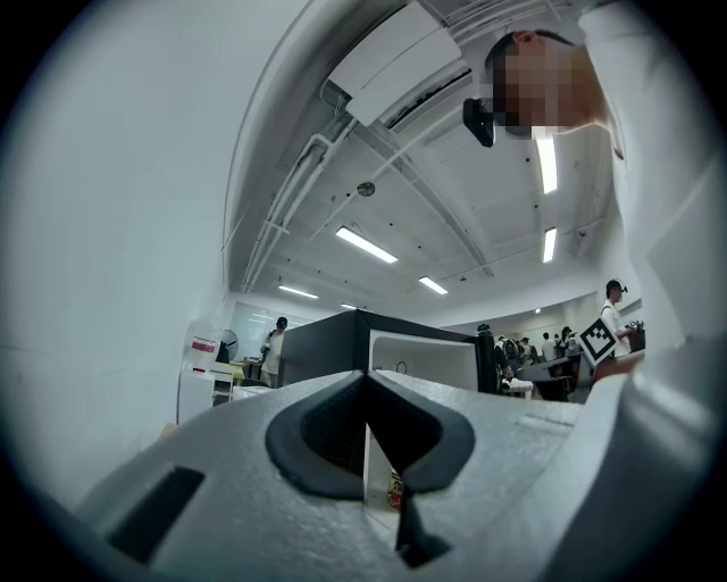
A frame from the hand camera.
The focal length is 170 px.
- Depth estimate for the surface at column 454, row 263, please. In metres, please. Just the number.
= 4.27
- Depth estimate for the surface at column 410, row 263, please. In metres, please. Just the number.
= 4.52
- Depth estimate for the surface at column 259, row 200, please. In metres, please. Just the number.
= 2.47
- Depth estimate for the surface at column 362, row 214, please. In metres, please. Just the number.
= 3.08
